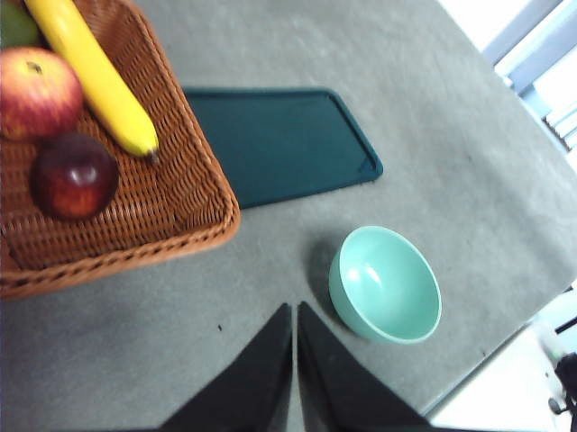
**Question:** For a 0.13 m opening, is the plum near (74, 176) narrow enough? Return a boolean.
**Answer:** True

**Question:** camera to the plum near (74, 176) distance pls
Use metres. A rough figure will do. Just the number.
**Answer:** 0.29

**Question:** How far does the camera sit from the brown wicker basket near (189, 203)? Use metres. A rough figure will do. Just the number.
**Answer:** 0.37

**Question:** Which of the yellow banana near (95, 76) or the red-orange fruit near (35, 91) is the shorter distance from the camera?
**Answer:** red-orange fruit

